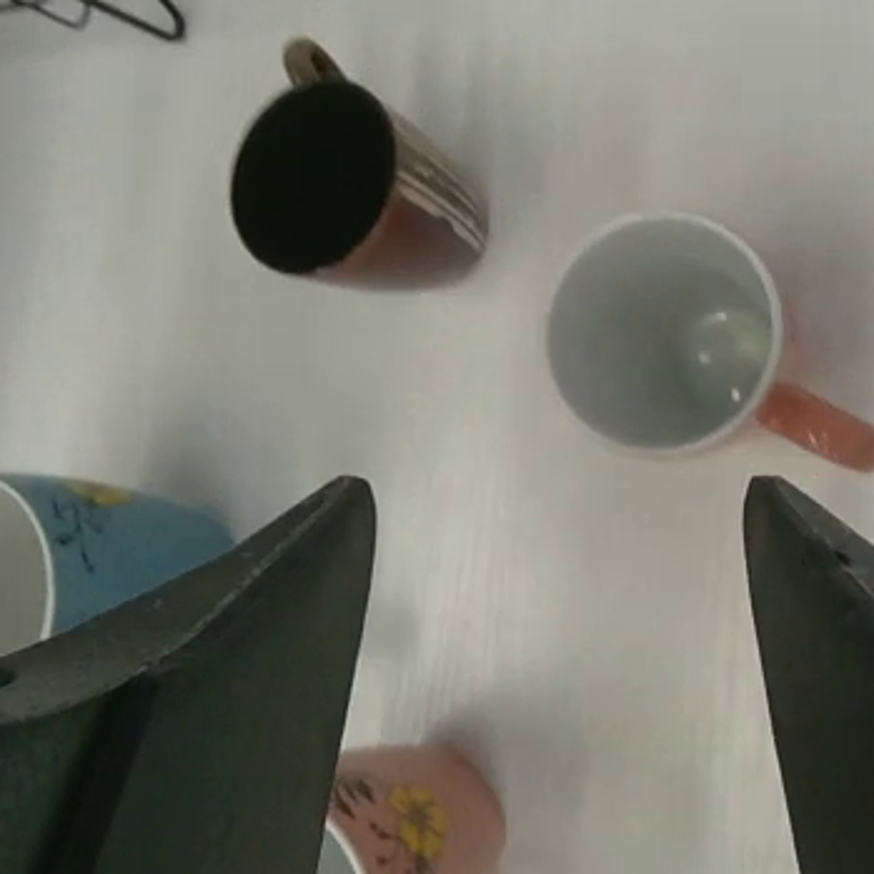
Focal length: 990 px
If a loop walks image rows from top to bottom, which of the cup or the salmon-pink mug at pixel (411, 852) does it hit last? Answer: The salmon-pink mug
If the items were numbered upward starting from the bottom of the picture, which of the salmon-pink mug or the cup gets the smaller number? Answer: The salmon-pink mug
